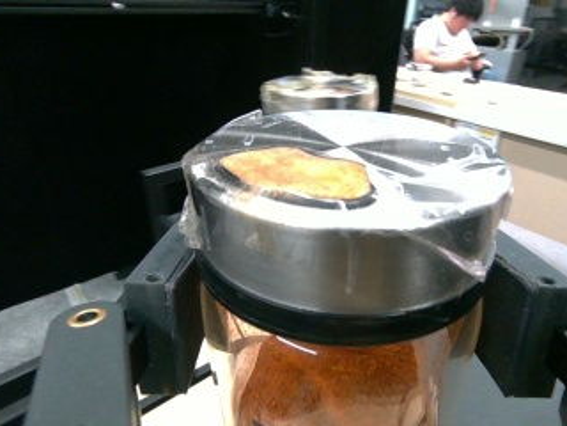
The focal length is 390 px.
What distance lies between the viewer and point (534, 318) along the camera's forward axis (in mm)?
71

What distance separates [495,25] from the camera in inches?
172.98

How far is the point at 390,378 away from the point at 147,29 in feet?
4.45

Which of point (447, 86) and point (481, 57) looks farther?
point (481, 57)

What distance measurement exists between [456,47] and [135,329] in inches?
126.38

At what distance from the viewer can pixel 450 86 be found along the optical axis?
1869 mm

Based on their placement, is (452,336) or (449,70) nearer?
(452,336)

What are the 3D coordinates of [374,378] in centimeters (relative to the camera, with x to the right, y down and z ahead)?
(1.6, 2.9, 6.7)

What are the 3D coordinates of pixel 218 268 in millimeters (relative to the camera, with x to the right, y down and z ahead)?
(-12, 10, 70)

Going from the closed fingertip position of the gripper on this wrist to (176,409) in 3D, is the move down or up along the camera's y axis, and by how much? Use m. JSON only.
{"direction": "down", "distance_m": 0.249}

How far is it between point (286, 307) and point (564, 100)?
210.1 centimetres

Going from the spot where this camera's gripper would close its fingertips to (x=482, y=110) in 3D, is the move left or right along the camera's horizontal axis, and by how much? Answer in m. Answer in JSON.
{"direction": "right", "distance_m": 0.769}

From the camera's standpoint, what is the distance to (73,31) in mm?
1092

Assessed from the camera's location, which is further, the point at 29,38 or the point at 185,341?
the point at 29,38

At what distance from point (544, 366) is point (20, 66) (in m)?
1.31

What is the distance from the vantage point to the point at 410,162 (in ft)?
0.25

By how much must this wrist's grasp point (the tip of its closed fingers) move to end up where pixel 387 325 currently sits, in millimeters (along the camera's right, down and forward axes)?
(5, 12, -49)

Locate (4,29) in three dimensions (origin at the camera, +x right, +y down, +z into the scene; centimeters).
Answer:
(-71.8, -47.3, 100.5)

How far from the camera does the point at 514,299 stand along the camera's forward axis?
2.94 inches

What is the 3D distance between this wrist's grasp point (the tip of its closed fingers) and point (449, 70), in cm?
301.9

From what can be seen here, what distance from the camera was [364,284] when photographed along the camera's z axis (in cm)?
6.0

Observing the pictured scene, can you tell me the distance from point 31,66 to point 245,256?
1.28 metres

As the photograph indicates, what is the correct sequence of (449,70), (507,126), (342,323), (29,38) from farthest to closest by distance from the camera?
1. (449,70)
2. (507,126)
3. (29,38)
4. (342,323)

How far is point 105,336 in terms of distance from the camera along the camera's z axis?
0.06m

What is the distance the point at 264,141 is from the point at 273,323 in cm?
4.0

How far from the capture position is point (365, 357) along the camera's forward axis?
2.57 inches

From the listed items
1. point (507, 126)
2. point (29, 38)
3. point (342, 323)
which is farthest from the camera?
point (507, 126)
